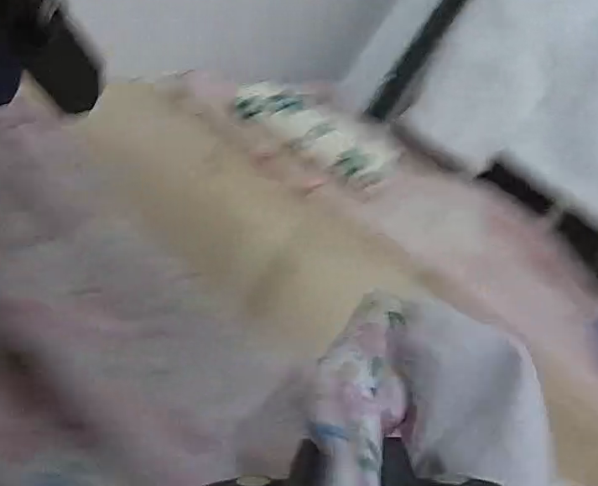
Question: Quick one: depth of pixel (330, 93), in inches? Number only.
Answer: 37.1

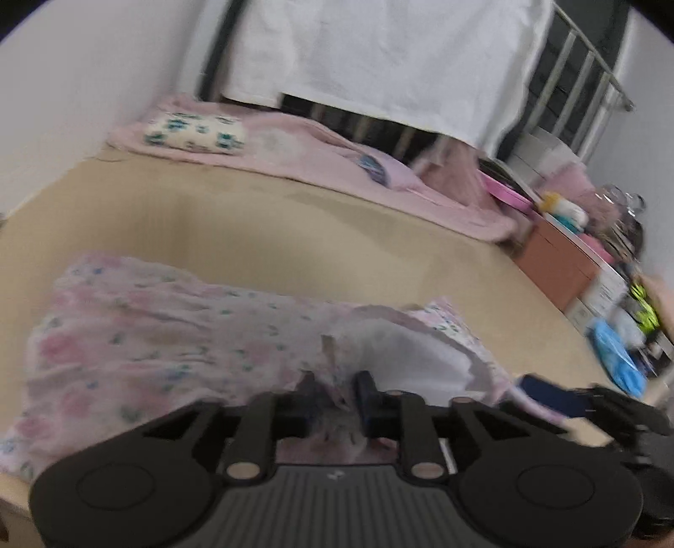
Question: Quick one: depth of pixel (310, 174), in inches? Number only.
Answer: 20.1

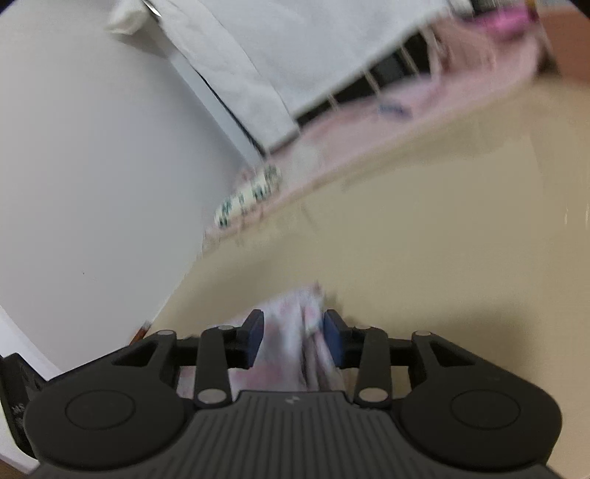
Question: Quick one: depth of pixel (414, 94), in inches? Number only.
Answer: 19.3

